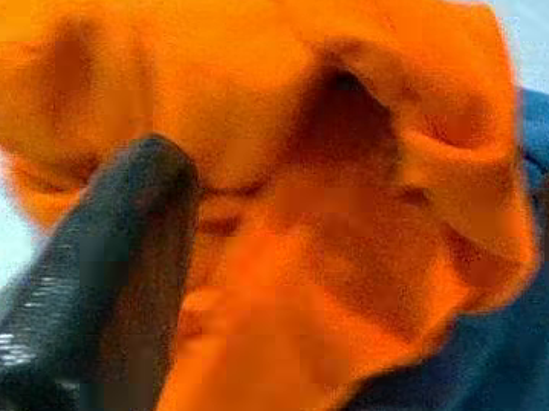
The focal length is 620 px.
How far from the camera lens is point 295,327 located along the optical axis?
0.465ft

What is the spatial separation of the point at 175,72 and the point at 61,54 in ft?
0.162

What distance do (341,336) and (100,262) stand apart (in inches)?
3.28

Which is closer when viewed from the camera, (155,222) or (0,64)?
(155,222)

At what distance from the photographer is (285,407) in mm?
145

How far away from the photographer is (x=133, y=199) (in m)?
0.079

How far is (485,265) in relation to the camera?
0.128 meters

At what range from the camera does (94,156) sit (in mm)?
190

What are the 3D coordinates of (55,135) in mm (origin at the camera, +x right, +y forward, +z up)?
(-65, 190, 21)

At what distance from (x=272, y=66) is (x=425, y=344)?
2.69 inches

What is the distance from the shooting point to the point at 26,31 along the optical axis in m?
0.181

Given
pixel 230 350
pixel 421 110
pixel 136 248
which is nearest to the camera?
pixel 136 248

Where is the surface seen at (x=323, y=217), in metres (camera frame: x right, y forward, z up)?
(0.011, 0.144, -0.003)

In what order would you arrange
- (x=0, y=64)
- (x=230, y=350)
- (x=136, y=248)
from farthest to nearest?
(x=0, y=64), (x=230, y=350), (x=136, y=248)

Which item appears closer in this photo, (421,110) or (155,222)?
(155,222)

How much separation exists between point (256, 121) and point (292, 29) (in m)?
0.022

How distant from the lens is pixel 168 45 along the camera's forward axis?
15.0 cm

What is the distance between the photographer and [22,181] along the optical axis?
20.9 cm

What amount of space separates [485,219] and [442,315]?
0.087ft

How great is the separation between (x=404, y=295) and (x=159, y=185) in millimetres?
73

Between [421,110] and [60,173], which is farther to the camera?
[60,173]

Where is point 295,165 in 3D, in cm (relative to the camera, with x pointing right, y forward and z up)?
(0.5, 14.9, 0.9)

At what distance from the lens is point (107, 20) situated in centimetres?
16.7
